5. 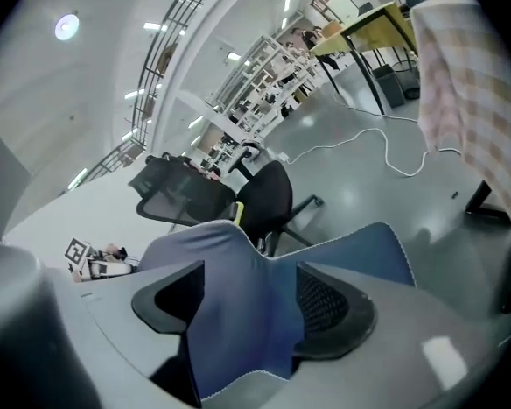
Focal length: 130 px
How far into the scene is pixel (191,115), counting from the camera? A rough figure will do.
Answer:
4.3 meters
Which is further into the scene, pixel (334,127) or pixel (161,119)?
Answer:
pixel (161,119)
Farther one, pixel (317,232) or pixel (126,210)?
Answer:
pixel (126,210)
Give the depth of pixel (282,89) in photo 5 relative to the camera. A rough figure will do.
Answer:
2.5 meters
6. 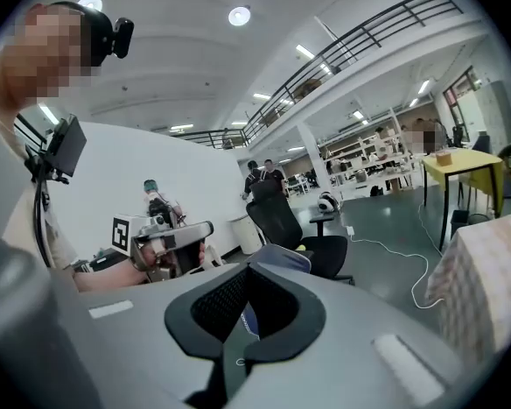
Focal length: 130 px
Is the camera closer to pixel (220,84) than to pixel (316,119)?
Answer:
no
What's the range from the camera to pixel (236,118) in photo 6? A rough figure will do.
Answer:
5.8 meters
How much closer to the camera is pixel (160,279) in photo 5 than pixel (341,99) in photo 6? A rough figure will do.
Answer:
2.2 meters
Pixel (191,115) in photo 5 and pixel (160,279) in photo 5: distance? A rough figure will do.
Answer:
6.1 meters
